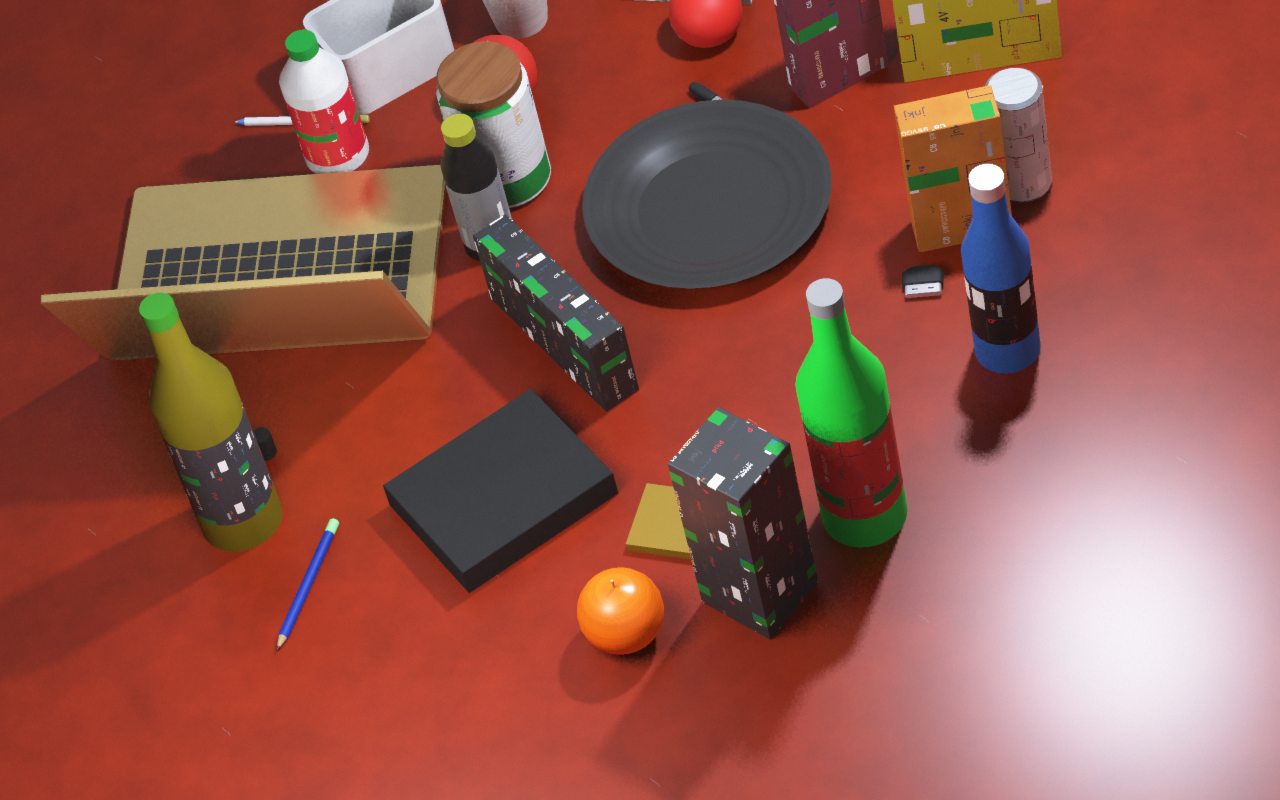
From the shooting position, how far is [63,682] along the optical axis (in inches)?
127.64

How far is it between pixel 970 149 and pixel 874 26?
0.255 metres

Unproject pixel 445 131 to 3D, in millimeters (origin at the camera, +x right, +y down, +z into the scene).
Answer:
(-179, -247, 3365)

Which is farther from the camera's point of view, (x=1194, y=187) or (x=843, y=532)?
(x=1194, y=187)

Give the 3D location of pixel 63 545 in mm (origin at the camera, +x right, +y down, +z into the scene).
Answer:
(-527, 133, 3341)

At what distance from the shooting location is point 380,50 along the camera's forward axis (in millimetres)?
3580

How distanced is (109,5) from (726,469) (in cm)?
109.0

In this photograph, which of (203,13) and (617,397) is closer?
(617,397)

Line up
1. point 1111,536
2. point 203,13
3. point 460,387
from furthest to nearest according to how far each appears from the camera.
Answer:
point 203,13, point 460,387, point 1111,536

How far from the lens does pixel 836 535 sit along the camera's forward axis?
3198 mm

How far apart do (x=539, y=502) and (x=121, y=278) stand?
0.538 meters

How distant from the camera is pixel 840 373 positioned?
3.035 m

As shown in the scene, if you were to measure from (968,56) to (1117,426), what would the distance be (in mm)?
464

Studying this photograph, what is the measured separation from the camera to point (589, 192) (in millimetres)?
3483

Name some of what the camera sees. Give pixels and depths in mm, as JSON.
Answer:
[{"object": "bottle", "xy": [208, 436], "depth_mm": 3178}]

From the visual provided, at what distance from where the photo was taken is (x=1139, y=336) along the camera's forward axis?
3295 millimetres

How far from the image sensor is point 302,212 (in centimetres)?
353.9

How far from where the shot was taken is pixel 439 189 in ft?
11.580
